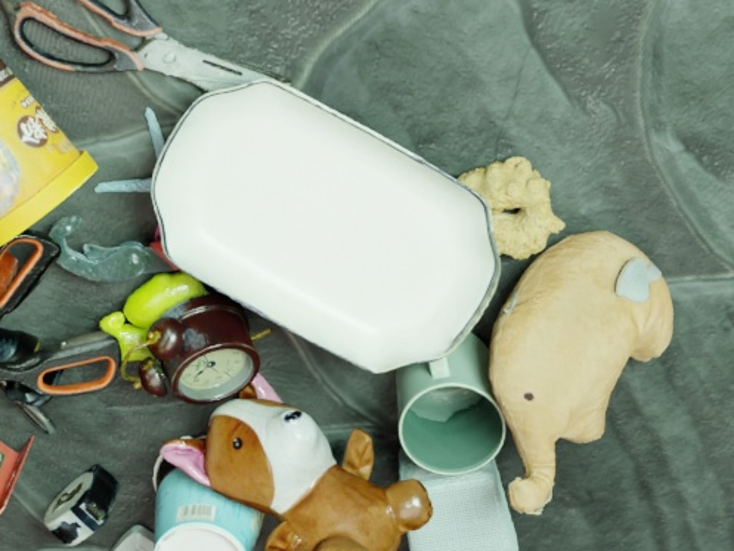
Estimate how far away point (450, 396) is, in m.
1.039
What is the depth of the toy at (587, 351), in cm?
102.7
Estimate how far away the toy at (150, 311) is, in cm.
112.1
